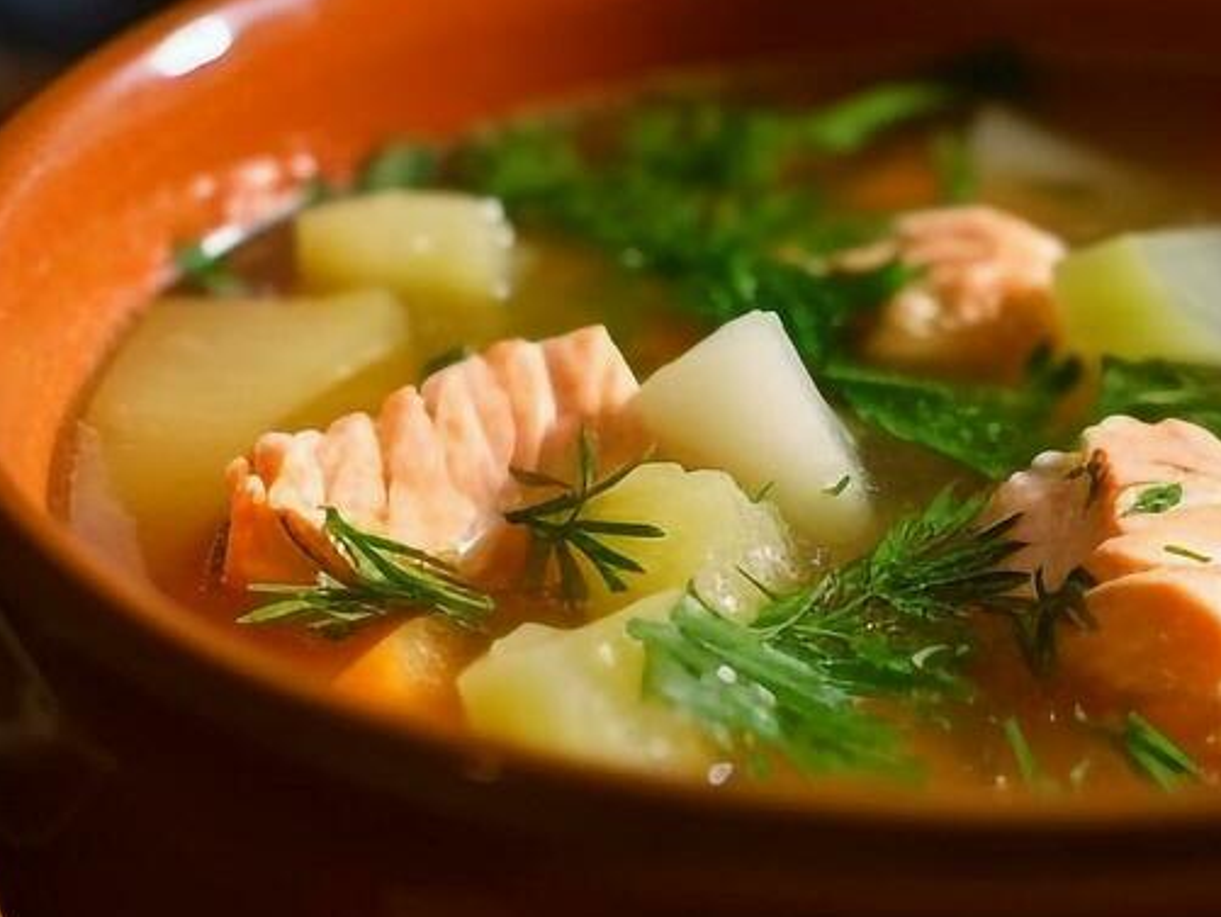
quick q: the spot at x=66, y=616 farther from cam than the spot at x=633, y=110? Answer: Nope
Which is closer: the spot at x=1134, y=139, the salmon chunk near x=429, y=458? Answer: salmon chunk near x=429, y=458
What's the distance from my viewpoint to the spot at x=621, y=910 (mm)? Leave out the unit. Answer: 321
From the spot at x=633, y=110, how far is the salmon chunk near x=429, y=458 (mm)? Leave out the unit. Answer: 66
